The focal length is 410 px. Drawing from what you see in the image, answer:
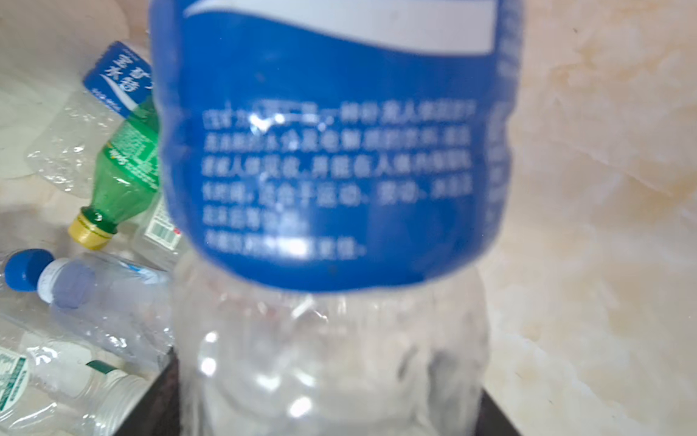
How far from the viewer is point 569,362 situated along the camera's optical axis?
26.3cm

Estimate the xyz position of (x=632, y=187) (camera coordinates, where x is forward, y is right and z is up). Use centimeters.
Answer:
(27.2, 17.5, 2.1)

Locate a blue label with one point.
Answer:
(332, 48)

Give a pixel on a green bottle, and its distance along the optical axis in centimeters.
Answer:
[126,168], 28.7 centimeters

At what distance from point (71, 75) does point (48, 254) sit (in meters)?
0.143

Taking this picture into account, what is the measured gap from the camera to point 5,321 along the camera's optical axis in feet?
0.932

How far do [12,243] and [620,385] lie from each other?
0.443 meters

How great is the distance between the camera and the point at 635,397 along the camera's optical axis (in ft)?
0.832

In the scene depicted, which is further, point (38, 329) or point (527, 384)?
point (38, 329)

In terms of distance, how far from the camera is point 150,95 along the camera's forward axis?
312mm

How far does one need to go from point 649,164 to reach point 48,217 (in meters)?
0.477

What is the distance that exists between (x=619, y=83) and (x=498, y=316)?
0.556 ft

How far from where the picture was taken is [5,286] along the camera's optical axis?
0.312 meters

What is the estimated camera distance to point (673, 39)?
28.4 centimetres

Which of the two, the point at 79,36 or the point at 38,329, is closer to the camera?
the point at 38,329

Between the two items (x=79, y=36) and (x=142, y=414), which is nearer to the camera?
(x=142, y=414)

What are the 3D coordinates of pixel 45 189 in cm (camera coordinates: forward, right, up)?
(37.1, -29.3, 2.6)

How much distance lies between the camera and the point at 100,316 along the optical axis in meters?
0.310

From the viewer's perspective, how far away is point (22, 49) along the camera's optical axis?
278mm
